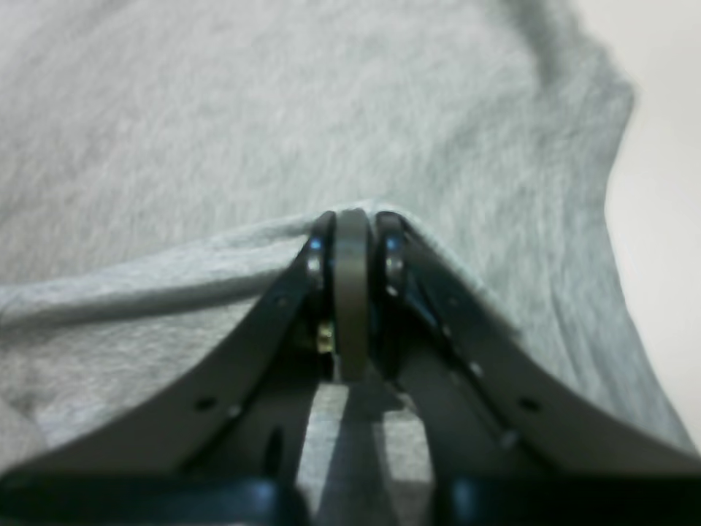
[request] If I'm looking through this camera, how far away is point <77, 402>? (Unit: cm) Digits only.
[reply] 17.3
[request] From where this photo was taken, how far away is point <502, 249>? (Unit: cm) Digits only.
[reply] 16.3
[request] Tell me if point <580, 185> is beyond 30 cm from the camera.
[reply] no
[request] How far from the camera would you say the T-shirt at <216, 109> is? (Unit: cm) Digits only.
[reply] 22.5
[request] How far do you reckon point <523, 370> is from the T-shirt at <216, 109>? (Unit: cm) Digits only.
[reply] 21.5
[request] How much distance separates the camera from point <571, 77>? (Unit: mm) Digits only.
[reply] 177
